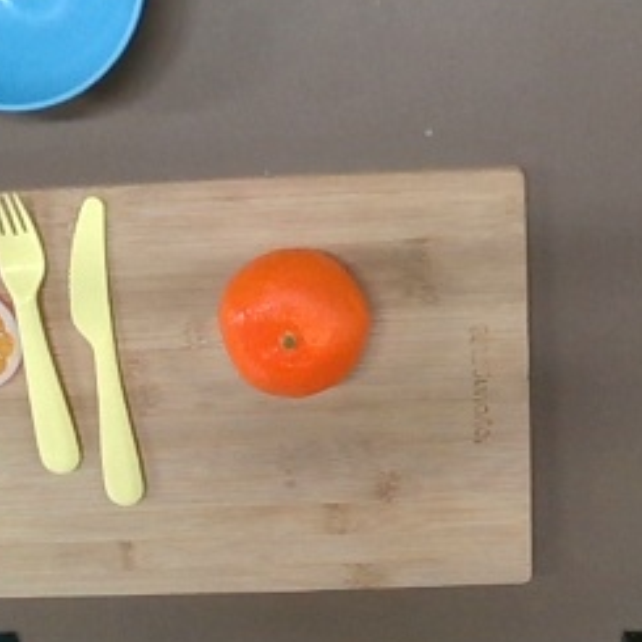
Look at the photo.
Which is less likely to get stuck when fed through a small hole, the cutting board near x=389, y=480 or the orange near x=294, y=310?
The orange
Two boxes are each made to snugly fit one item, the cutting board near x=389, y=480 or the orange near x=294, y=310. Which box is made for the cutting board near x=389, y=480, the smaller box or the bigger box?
The bigger box
